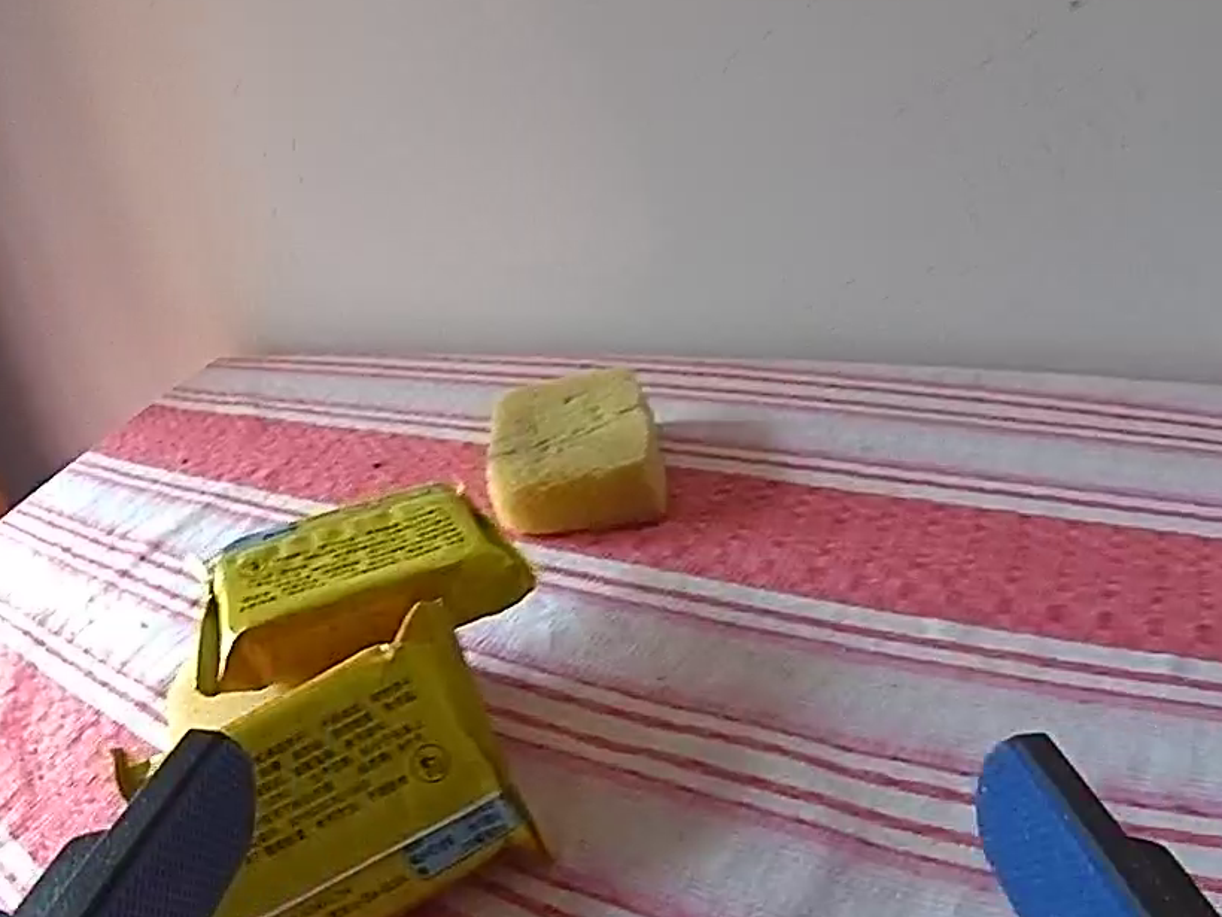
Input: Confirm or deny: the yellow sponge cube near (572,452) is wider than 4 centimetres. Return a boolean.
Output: True
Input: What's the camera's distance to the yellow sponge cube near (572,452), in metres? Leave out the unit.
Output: 0.29
